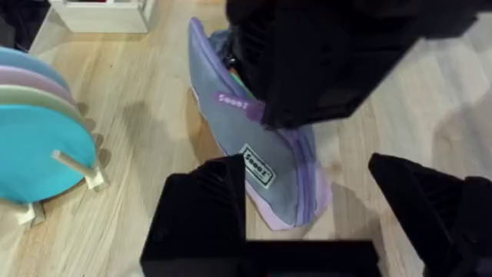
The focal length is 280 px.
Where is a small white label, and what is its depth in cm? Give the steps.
Pixel: (258, 168)
Edges: (239, 150), (272, 182)
Size in the image = √((272 - 239)² + (182 - 150)²) = 46 px
Real size ≈ 4.1 cm
Depth = focal length × real size / size in the image = 280 × 4.1 / 46 = 25.0 cm
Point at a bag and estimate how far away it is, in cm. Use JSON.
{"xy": [287, 188], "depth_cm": 22.7}
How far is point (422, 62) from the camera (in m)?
0.36
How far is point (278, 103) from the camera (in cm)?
12.7
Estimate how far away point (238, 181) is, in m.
0.17
